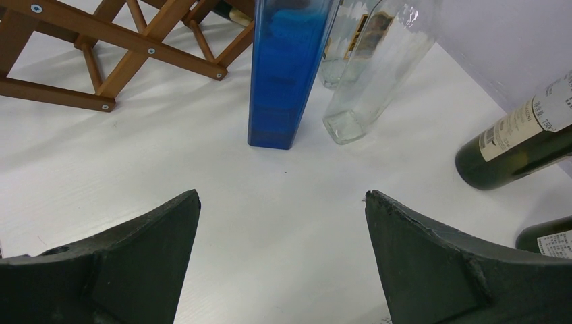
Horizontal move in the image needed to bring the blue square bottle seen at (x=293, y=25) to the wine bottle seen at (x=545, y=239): right.
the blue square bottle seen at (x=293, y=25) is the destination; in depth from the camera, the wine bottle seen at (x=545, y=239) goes closer
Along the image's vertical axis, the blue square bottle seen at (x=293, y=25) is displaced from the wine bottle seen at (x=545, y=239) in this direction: up.
